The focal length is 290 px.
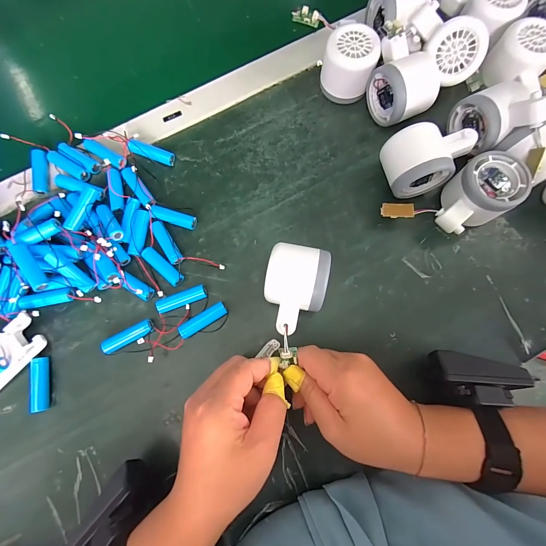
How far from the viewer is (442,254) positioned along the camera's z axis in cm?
30.9

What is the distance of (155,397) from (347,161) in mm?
329

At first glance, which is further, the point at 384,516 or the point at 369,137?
the point at 369,137

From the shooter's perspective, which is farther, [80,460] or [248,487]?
[80,460]

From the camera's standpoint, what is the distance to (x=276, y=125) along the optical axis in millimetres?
345

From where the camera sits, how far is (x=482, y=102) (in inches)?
11.17

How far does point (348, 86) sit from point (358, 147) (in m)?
0.066

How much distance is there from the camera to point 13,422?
0.280 metres

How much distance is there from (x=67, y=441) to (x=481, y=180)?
1.545ft

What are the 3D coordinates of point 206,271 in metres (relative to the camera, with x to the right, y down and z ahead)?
(-0.072, -0.001, 0.311)

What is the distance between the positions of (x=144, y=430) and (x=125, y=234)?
0.647ft

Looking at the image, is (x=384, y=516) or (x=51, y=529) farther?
(x=51, y=529)

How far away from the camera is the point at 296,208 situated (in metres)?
0.324

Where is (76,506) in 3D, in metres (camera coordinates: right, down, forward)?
(-0.182, 0.216, 0.266)

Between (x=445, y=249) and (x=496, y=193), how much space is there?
6.7 centimetres

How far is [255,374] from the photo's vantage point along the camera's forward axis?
232mm

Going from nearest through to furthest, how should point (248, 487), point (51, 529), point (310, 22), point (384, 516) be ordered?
point (248, 487), point (384, 516), point (51, 529), point (310, 22)

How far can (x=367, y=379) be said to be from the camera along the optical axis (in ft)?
0.735

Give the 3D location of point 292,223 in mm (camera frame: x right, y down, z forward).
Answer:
(22, -55, 321)

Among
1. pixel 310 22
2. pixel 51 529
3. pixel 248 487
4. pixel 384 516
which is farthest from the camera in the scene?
pixel 310 22

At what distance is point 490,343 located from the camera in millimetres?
288

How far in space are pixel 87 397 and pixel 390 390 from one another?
28.8 centimetres

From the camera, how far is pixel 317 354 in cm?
24.5
